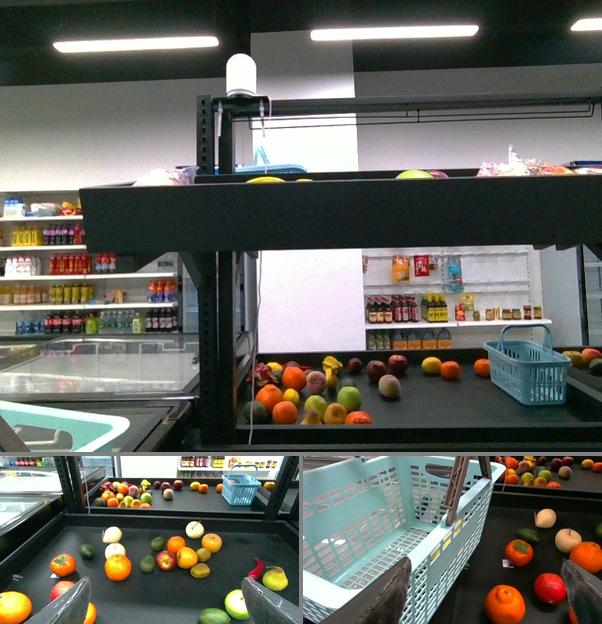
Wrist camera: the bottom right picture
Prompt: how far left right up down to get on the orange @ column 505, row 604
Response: Getting the TCP in line with the orange @ column 505, row 604 takes 76 mm right and 325 mm down.

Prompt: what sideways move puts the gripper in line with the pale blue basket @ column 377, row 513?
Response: In the left-right direction, the pale blue basket @ column 377, row 513 is displaced from the claw by 208 mm left.

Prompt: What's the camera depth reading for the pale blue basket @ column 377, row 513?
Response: From where the picture was taken, the pale blue basket @ column 377, row 513 is about 473 mm away.

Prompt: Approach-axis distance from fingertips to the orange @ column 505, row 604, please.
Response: Looking down the gripper's axis, the fingertips are behind the orange @ column 505, row 604 by 232 mm.

